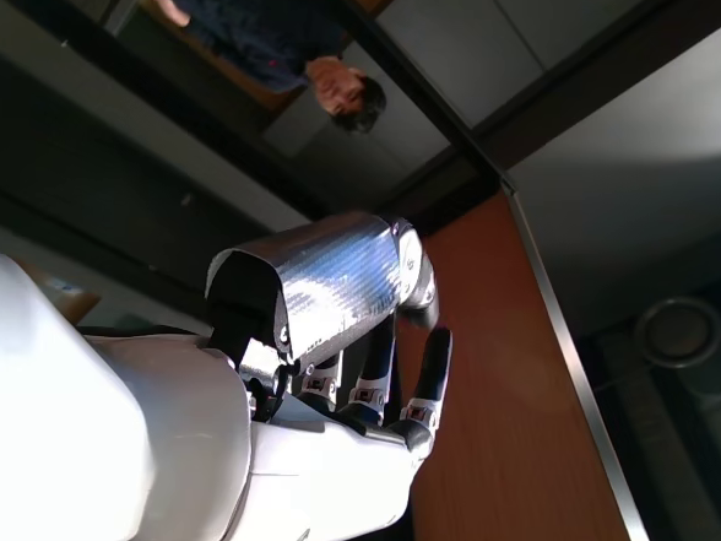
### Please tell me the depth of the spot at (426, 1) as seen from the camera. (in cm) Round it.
About 209 cm.

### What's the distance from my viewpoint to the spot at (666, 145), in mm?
About 2154 mm.

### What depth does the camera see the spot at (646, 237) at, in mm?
It's roughly 2546 mm from the lens.

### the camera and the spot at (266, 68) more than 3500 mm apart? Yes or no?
no

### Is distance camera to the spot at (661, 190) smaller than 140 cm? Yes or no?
no

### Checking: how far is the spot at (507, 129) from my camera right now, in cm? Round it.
239 cm, roughly.

